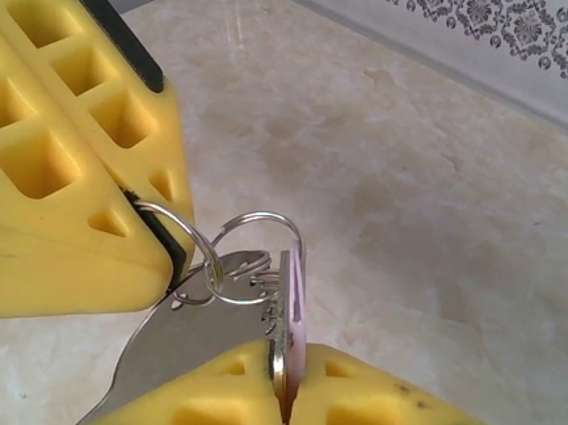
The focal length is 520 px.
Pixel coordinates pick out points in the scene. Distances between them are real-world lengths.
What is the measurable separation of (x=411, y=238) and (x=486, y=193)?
0.093 metres

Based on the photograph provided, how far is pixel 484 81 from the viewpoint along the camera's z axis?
1.982 feet

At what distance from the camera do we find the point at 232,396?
0.242 ft

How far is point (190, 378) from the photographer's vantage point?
79 millimetres

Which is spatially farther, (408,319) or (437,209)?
(437,209)

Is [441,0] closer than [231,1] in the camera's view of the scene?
Yes

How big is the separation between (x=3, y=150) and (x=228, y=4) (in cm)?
71.6

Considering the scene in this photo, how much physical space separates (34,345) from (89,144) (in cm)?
36.0

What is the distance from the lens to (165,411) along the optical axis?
71mm

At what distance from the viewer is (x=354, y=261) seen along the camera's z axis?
43.7 cm

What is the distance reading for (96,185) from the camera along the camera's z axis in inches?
3.50

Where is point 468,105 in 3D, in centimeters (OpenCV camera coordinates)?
(20.5, -11.9, 56.3)

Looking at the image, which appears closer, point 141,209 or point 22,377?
point 141,209

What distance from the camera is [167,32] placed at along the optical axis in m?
0.687

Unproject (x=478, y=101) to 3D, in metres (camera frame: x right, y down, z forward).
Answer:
(0.216, -0.124, 0.566)

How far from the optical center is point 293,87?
0.597 m

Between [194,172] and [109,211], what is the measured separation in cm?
42.9

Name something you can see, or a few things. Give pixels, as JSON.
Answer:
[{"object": "small silver ring", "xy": [257, 232]}, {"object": "flat silver blade", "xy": [162, 352]}, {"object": "key", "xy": [290, 310]}]
